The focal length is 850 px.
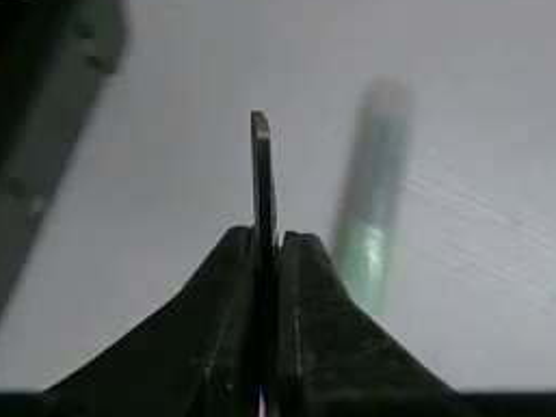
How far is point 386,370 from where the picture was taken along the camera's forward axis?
0.280 ft

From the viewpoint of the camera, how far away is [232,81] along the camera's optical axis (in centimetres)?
42.2

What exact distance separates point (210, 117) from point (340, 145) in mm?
66

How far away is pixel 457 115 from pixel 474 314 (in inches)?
4.00

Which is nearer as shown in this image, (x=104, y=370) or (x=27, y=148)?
(x=104, y=370)

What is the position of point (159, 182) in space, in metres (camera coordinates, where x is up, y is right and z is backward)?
(0.013, -0.057, -0.412)

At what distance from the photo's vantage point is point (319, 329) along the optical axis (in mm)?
97

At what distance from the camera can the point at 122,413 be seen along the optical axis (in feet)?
0.24

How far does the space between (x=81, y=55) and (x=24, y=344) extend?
5.73 inches

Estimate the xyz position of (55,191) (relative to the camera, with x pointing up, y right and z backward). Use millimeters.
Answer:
(9, -104, -402)

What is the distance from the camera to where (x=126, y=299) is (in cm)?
40.4

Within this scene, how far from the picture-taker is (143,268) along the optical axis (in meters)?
0.41

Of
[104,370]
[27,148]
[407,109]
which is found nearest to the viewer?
[104,370]

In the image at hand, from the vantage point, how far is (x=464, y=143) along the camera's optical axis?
1.418 ft

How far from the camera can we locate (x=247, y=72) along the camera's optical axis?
423mm

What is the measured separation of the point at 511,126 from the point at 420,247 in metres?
0.08

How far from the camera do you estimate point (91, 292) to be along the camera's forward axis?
402 millimetres

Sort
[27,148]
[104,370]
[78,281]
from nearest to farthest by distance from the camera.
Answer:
[104,370]
[27,148]
[78,281]

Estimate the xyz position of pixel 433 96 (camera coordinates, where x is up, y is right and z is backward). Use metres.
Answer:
(0.058, 0.081, -0.433)

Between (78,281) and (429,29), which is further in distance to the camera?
(429,29)

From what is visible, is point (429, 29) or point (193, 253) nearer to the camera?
point (193, 253)

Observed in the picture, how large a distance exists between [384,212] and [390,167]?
0.078 ft

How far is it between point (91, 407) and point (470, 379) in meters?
0.37
